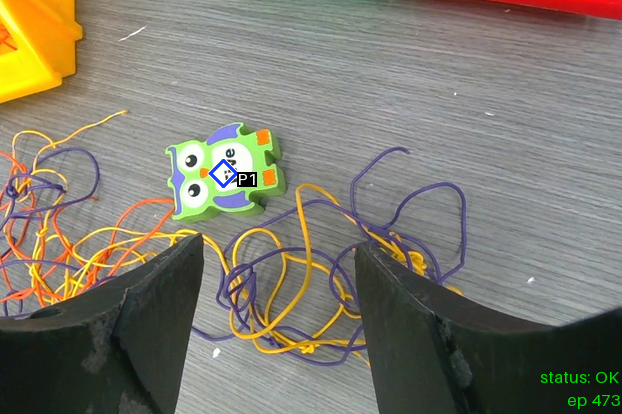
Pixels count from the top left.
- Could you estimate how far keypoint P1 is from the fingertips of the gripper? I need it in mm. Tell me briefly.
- Straight-line range from the fingertips to keypoint P1: 87mm.
